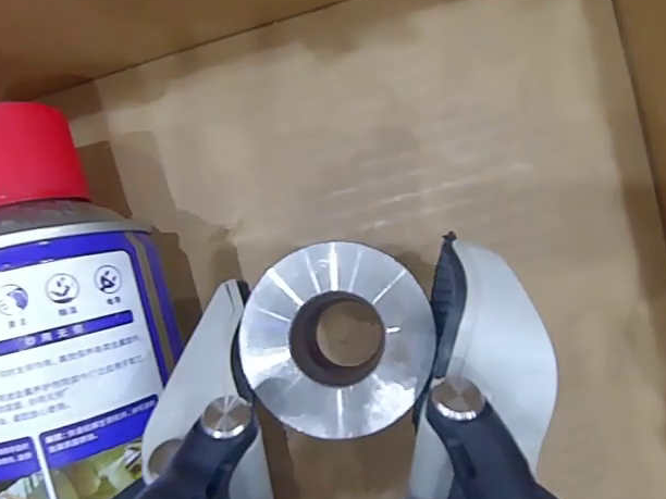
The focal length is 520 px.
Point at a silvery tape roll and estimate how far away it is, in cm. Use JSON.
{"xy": [325, 399], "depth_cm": 10.9}
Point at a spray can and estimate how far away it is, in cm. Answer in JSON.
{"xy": [40, 311], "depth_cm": 11.7}
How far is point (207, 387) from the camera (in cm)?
10.2
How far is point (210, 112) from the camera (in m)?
0.170
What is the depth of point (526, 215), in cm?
16.6
